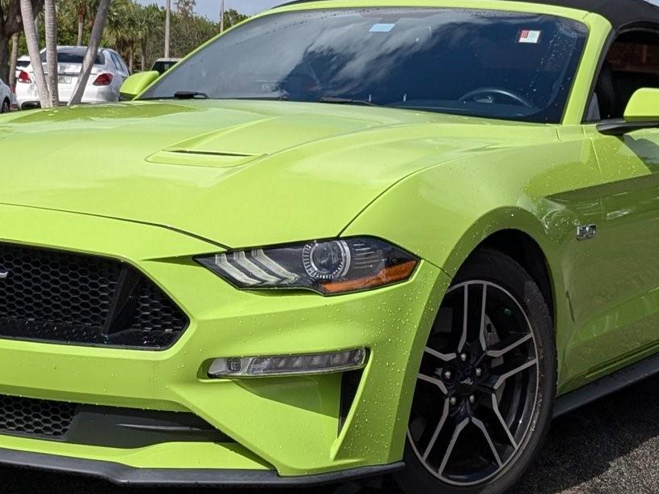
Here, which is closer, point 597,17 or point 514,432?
point 514,432

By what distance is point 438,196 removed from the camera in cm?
381

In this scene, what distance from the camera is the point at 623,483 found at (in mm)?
4473

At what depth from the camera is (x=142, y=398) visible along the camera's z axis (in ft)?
11.4

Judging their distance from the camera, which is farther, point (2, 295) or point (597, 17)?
point (597, 17)

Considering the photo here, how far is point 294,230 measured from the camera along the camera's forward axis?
3.55 meters

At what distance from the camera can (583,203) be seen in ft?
14.6

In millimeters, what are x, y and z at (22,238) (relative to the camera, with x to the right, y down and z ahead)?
(-746, -20, 3566)

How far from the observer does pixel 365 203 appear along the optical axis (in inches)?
143

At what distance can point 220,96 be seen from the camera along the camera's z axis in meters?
5.31

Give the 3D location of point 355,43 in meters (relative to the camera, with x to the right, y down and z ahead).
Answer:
(0.09, -0.73, 5.28)

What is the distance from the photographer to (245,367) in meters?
3.47

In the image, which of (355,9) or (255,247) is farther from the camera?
(355,9)

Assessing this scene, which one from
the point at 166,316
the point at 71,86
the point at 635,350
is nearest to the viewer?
the point at 166,316

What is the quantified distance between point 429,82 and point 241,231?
1.62 m

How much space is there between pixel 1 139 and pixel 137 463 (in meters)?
1.21

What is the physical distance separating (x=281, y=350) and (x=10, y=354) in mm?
656

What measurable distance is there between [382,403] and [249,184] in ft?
2.07

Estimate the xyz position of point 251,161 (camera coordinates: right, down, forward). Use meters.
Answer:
(-0.20, -0.22, 3.83)

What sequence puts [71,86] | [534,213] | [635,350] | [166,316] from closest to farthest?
[166,316], [534,213], [635,350], [71,86]

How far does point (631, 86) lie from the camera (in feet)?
18.4

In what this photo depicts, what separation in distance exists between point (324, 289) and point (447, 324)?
515 mm

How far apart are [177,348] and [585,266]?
1529 millimetres
